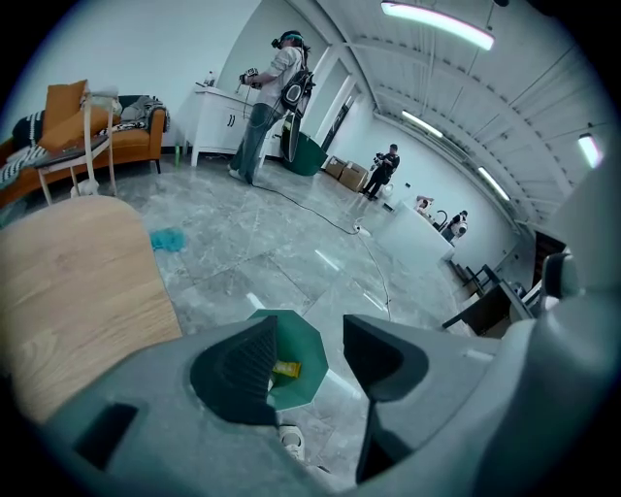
[request] Depth of the surface at (273, 214) from the viewer, in centimeters? Round it.
[reply] I'd estimate 119 cm.
[request] Depth of the surface at (309, 132) from the viewer, in centimeters? Round it.
[reply] I'd estimate 288 cm.
[request] Depth of the surface at (347, 143) from the viewer, in centimeters? Round it.
[reply] I'd estimate 397 cm.
[request] Depth of the surface at (356, 307) from the viewer, in centimeters? Round it.
[reply] I'd estimate 84 cm.
[request] Depth of the surface at (309, 255) from the viewer, in centimeters? Round it.
[reply] I'd estimate 100 cm.
